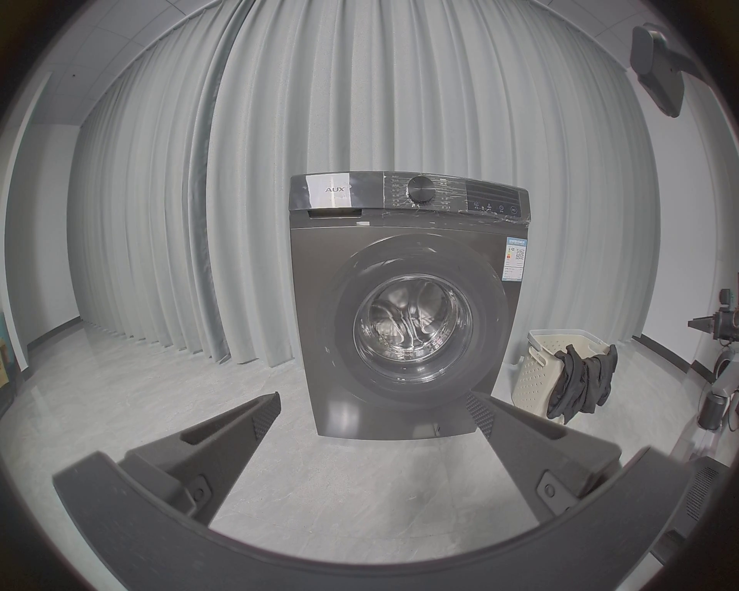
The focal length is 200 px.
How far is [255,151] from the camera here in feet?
2.404

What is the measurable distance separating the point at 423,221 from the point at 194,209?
1.104 meters

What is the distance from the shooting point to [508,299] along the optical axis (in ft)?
1.517

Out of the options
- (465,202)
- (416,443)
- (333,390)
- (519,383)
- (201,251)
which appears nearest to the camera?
(465,202)

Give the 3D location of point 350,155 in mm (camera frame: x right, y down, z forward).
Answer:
(-84, -648, 807)

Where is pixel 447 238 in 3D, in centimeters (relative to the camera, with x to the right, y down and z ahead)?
(16.3, -11.7, 38.9)

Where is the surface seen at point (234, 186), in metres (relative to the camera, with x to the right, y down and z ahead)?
(-0.674, -0.547, 0.811)

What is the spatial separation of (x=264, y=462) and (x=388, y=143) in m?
1.348

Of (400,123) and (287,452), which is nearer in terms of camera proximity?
(287,452)

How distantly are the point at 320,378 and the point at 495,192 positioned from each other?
0.669 metres

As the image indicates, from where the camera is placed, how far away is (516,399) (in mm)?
712

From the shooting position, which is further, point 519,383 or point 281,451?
point 519,383

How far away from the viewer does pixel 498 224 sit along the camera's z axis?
40.8cm

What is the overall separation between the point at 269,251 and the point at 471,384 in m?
0.987

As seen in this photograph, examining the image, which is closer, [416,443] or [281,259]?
[416,443]

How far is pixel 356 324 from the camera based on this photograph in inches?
18.98

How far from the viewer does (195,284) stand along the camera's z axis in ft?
2.789

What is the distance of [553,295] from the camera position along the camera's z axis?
0.868 m

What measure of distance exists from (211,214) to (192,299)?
0.501 metres

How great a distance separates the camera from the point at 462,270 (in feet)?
1.347

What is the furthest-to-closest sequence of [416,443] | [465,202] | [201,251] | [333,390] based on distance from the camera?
[201,251] > [416,443] > [333,390] > [465,202]

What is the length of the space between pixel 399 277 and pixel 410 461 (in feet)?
2.015

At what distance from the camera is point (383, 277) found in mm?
433
